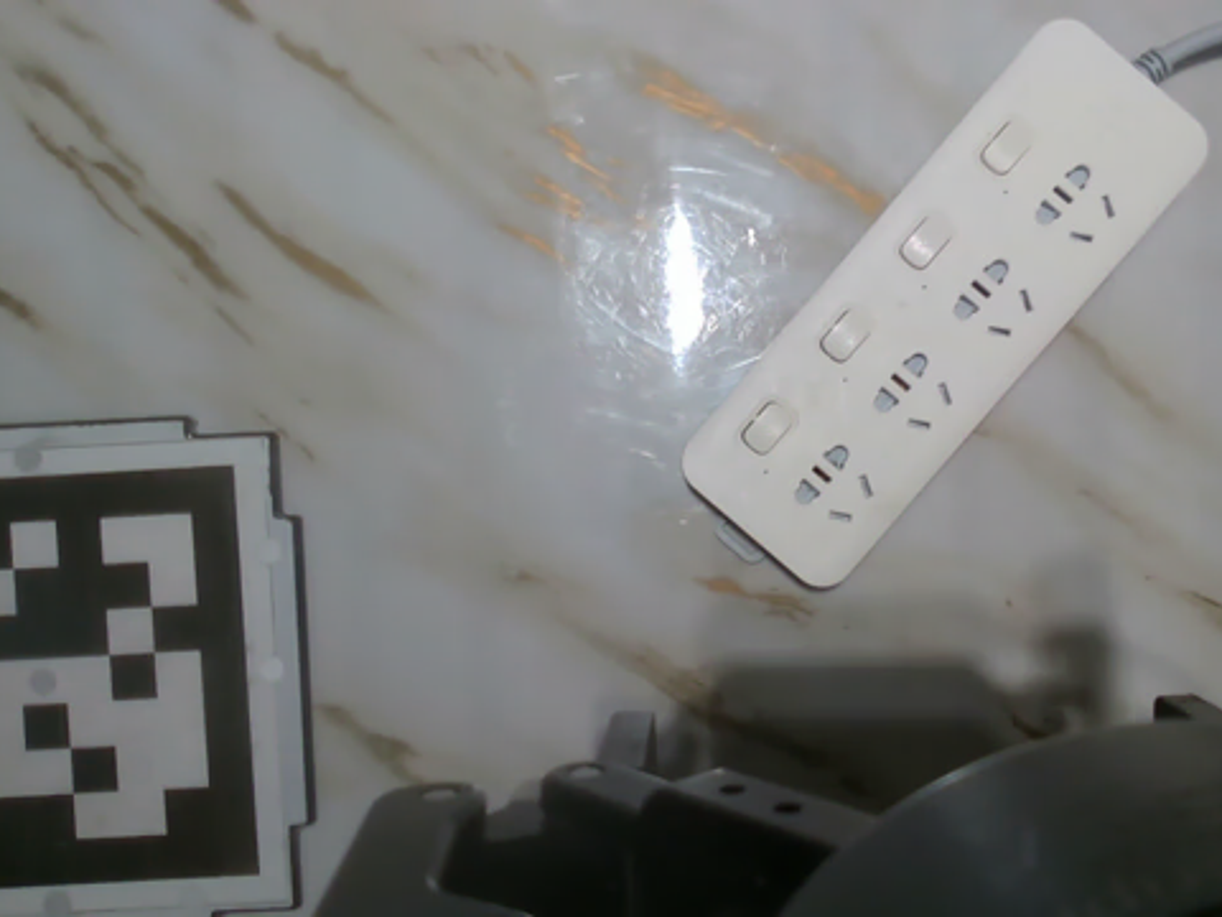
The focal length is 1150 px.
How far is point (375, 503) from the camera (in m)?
0.427
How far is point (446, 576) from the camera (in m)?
0.427
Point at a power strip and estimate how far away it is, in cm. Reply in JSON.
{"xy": [1039, 192], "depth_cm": 39.6}
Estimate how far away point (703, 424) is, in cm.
40.2
